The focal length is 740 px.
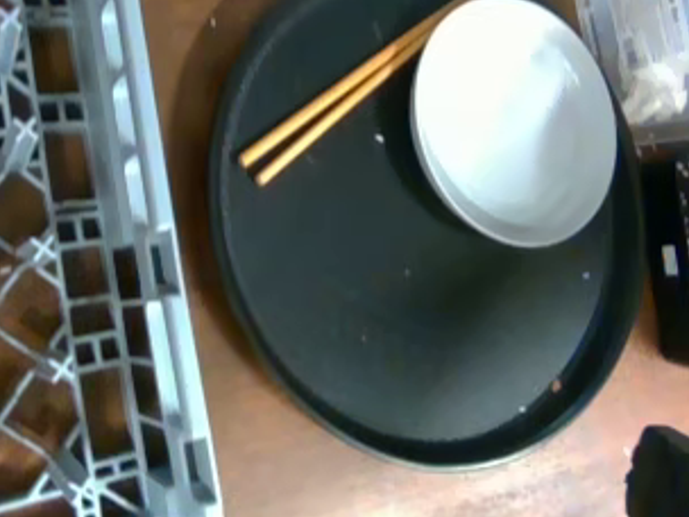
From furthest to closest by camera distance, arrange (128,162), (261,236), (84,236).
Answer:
(261,236), (84,236), (128,162)

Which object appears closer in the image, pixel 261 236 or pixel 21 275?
pixel 21 275

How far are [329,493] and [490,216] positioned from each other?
0.224m

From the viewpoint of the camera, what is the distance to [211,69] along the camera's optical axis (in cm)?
45.9

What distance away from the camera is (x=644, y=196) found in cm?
62.6

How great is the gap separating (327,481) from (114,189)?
0.754 feet

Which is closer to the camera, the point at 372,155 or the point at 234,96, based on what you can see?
the point at 234,96

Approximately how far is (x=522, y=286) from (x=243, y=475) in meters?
0.248

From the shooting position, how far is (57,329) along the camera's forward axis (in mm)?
396

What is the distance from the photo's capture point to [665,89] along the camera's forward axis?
0.576 m

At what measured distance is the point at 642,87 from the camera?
592 mm

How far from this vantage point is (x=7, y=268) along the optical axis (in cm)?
38.6

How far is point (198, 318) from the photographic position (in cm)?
44.3

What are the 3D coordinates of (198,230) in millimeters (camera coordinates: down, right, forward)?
(-18, -91, 447)

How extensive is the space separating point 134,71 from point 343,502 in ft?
0.981

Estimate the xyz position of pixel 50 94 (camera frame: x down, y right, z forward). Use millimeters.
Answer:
(-93, -167, 399)

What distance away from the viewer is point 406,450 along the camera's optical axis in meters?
0.493

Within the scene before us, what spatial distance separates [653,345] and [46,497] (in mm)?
478

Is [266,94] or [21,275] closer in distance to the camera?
[21,275]

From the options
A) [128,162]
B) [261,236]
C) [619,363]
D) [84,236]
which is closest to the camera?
[128,162]

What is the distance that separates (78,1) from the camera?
0.390 metres

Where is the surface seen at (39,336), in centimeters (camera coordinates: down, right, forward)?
(4.3, -16.7, 39.3)

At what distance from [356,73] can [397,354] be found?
0.635ft
